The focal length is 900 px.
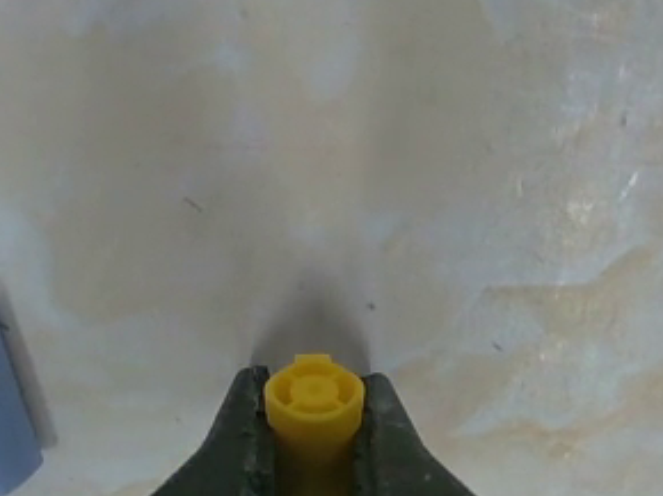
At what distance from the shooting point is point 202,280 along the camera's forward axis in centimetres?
14.4

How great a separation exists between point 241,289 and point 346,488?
0.126 ft

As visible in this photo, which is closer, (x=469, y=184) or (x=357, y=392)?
(x=357, y=392)

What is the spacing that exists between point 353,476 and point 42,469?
2.54 inches

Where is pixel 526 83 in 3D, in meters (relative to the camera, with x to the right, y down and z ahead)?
(0.029, -0.025, 0.135)

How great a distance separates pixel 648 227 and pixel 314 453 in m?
0.068

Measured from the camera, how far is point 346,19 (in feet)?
0.426

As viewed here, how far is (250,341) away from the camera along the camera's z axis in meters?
0.148

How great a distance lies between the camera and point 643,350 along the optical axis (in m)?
0.154

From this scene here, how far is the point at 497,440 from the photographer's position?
6.27 inches

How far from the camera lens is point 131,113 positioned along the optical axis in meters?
0.133

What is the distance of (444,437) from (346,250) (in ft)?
0.133

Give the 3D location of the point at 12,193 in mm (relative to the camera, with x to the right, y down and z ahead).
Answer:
(-49, -8, 136)

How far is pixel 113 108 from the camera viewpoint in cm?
13.3

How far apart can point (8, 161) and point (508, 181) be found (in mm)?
77

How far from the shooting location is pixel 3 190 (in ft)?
0.446

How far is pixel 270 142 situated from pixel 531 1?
4.3 cm

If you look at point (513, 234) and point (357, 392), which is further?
point (513, 234)

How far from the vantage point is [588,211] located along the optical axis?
5.66 inches

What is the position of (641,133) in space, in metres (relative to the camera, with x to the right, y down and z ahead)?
(0.048, -0.018, 0.139)
